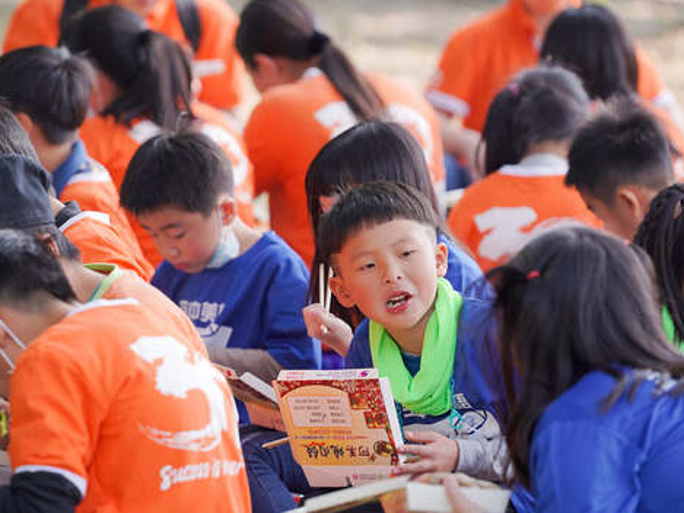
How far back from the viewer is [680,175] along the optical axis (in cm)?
820

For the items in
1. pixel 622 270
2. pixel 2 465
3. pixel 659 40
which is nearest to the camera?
pixel 622 270

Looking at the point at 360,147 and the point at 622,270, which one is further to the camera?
the point at 360,147

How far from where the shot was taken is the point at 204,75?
10.2m

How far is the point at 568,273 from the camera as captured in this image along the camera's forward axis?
3.87m

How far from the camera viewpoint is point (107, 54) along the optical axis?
7.67m

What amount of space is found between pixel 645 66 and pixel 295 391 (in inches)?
205

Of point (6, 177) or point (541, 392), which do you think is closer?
point (541, 392)

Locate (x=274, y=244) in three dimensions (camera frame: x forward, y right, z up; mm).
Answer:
(6203, -186, 34)

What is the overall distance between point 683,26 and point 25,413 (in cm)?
1821

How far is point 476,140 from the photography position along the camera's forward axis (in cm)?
1001

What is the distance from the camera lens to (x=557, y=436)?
377cm

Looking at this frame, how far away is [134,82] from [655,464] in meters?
4.24

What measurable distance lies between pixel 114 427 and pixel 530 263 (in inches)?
31.1

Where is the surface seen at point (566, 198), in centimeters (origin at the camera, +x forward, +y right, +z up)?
(723, 72, 19)

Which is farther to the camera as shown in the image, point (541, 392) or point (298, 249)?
point (298, 249)

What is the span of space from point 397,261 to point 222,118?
3.43 metres

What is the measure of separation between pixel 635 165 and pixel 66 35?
8.46 feet

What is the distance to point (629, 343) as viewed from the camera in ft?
12.8

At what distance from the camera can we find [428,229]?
519 centimetres

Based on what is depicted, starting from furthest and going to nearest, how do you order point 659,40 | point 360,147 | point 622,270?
point 659,40 > point 360,147 > point 622,270

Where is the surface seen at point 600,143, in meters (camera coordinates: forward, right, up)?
(6.72, 0.77, 0.34)

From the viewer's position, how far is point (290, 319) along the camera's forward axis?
239 inches
